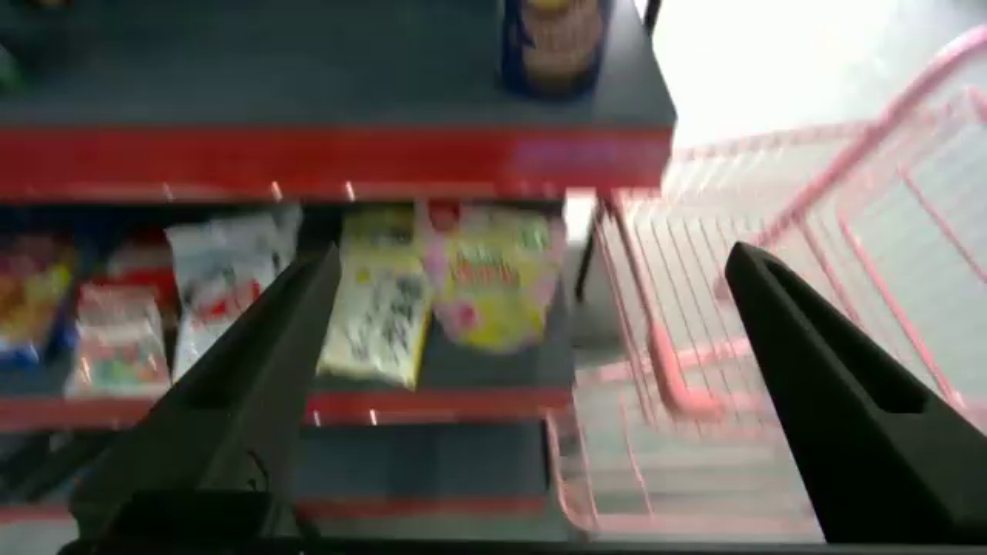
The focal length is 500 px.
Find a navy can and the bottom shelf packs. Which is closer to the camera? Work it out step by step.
Navy can: at (557, 37), depth ≈ 26.5 cm
Bottom shelf packs: at (386, 301), depth ≈ 67.9 cm
Compare the depths: 26.5 < 67.9
Closer: navy can
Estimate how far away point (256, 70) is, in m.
0.32
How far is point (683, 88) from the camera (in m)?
2.00
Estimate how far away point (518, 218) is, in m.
0.55
